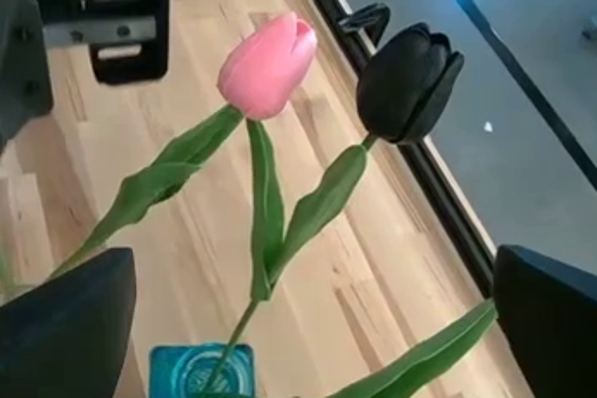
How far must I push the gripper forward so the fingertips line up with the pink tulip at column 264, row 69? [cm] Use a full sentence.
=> The fingertips would draw level with the pink tulip at column 264, row 69 after a forward move of 12.6 cm.
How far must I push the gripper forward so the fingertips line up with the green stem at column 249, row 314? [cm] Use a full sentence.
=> The fingertips would draw level with the green stem at column 249, row 314 after a forward move of 15.5 cm.
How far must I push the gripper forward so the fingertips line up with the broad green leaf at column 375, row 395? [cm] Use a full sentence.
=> The fingertips would draw level with the broad green leaf at column 375, row 395 after a forward move of 8.3 cm.
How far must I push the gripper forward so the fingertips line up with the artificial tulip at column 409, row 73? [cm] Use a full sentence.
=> The fingertips would draw level with the artificial tulip at column 409, row 73 after a forward move of 11.6 cm.
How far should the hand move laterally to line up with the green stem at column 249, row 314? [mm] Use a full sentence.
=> The lateral shift required before the jaws line up with the green stem at column 249, row 314 is 21 mm to the left.
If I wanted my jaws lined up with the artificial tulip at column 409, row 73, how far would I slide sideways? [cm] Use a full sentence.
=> The left/right gap between the gripper fingers and the artificial tulip at column 409, row 73 measures 4.2 cm to the right.
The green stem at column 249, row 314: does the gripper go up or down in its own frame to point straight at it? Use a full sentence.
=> For pointing at the green stem at column 249, row 314, the required vertical shift in the gripper's frame is down.
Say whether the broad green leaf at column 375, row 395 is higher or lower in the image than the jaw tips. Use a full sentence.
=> The broad green leaf at column 375, row 395 is lower in the image.
